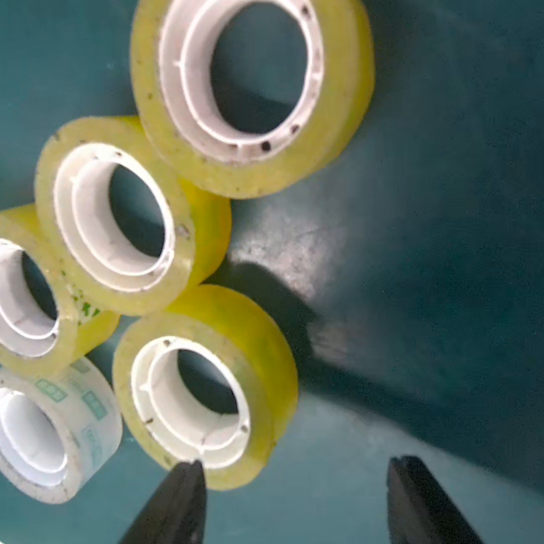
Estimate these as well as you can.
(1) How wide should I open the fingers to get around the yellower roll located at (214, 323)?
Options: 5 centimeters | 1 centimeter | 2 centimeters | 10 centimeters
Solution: 5 centimeters
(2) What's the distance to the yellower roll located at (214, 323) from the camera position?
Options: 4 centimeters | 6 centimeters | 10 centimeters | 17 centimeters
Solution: 10 centimeters
